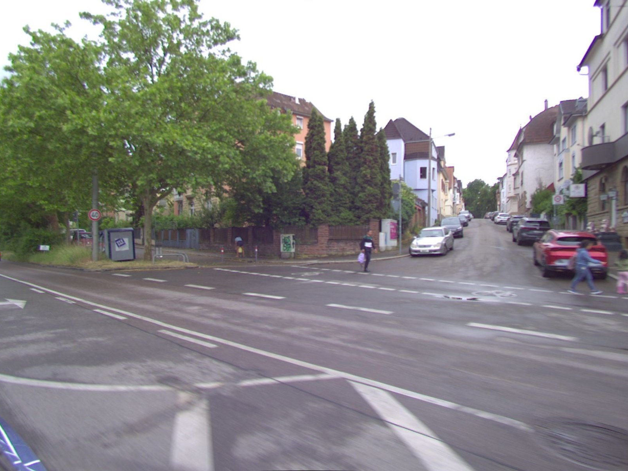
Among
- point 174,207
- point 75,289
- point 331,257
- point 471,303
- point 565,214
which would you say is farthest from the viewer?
point 174,207

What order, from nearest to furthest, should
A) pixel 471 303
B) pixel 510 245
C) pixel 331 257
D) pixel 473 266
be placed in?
pixel 471 303
pixel 473 266
pixel 331 257
pixel 510 245

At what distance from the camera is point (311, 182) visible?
2193cm

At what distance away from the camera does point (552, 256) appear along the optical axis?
41.7ft

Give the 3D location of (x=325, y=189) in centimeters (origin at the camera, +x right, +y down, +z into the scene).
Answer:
(67, -249, 2185)

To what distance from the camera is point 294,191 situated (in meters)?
22.6

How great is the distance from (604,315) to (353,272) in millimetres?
9251

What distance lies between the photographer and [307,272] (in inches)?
627

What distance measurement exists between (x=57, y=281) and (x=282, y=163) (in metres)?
10.3

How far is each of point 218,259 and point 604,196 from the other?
22.1 meters

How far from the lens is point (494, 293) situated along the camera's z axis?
1035 centimetres

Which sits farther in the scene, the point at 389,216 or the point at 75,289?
the point at 389,216

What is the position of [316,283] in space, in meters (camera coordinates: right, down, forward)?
(0.06, 1.49, 12.56)

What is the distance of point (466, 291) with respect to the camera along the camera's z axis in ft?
35.3

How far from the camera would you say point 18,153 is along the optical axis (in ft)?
51.5

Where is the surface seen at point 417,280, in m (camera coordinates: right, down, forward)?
(3.46, 1.45, 13.13)

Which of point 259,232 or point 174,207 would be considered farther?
point 174,207

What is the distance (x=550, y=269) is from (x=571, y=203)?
1815 centimetres

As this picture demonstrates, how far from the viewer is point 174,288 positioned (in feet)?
38.3

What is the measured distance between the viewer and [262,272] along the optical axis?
16.1m

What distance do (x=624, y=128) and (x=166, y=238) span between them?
3666 cm

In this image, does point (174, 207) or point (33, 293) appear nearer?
point (33, 293)

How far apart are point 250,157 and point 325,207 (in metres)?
4.91
